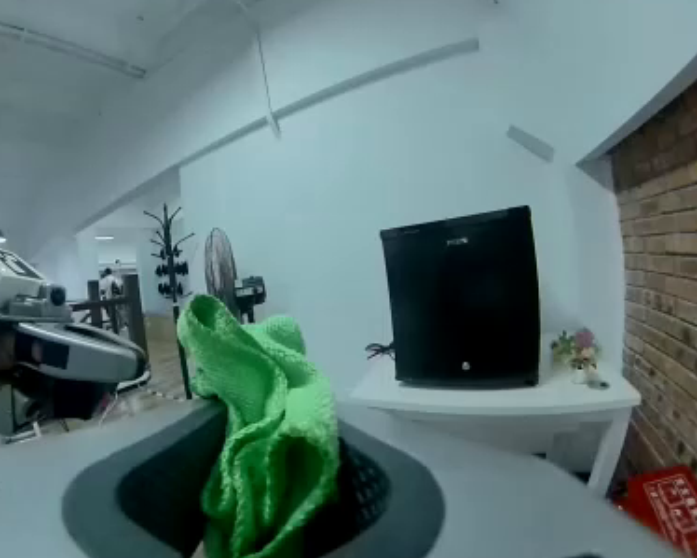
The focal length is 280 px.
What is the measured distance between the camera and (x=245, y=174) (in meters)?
1.819

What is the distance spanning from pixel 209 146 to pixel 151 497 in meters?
2.335

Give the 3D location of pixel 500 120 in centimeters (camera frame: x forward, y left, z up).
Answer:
(127.6, -77.8, 73.5)

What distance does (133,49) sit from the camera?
1750mm

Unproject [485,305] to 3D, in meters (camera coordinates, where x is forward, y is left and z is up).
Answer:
(0.819, -0.390, -0.073)

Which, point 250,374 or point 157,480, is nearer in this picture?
point 157,480

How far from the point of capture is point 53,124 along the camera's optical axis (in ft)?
7.124

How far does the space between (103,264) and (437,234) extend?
4.565m

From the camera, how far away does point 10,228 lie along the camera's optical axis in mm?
2470

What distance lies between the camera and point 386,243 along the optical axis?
0.890m

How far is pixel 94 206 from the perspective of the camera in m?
2.683

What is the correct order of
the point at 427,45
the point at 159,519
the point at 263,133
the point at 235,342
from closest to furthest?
the point at 159,519 → the point at 235,342 → the point at 427,45 → the point at 263,133

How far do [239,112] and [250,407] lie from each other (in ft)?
7.104

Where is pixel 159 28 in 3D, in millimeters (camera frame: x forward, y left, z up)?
(1664, 1563, 2399)

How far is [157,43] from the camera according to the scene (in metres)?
1.825

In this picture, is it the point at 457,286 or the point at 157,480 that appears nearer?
the point at 157,480

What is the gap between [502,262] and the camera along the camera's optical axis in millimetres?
791

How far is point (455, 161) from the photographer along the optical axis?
4.506 ft

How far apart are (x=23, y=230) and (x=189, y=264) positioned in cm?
424.6

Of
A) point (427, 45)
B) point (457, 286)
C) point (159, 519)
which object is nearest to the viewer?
point (159, 519)

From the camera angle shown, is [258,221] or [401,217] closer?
[401,217]

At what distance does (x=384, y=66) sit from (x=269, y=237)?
124.1cm

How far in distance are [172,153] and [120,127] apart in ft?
4.405
